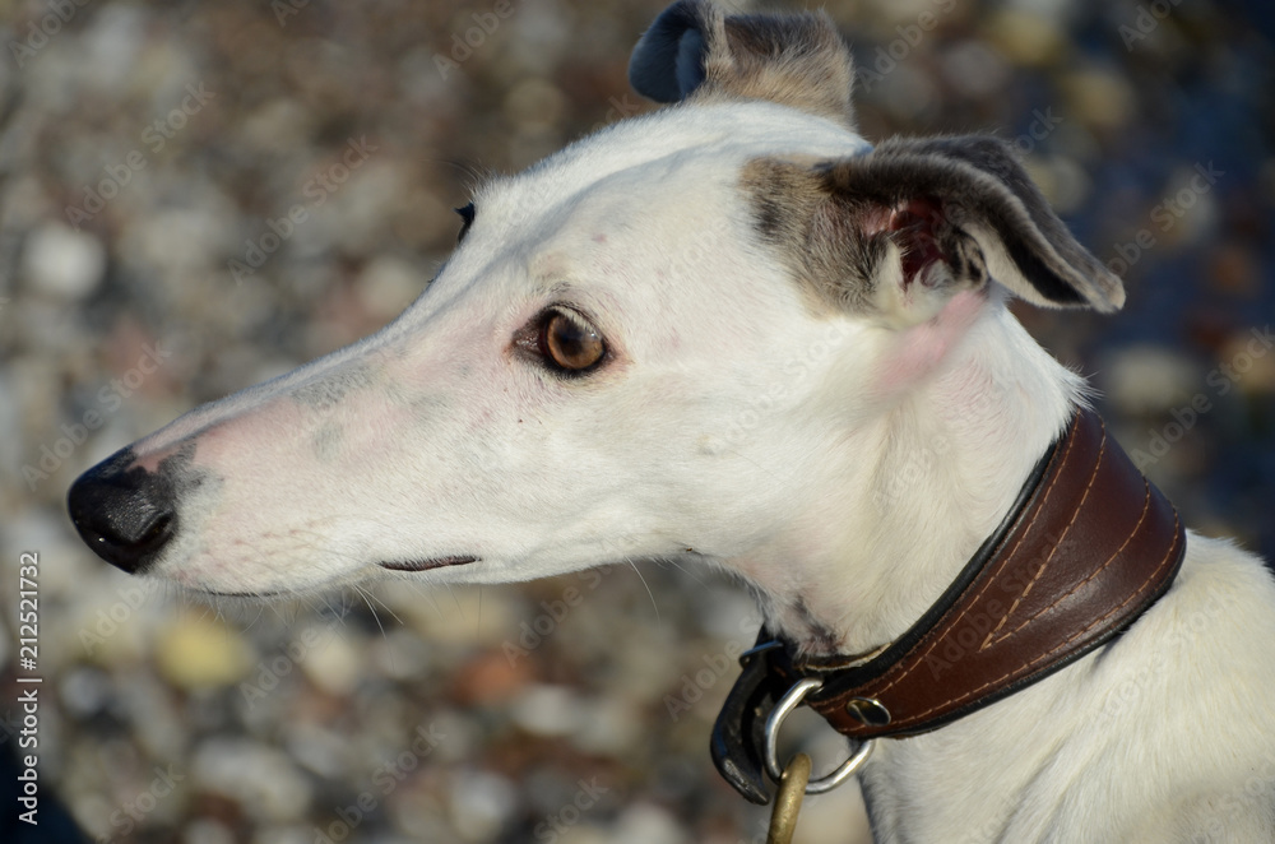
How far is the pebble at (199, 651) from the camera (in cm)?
409.8
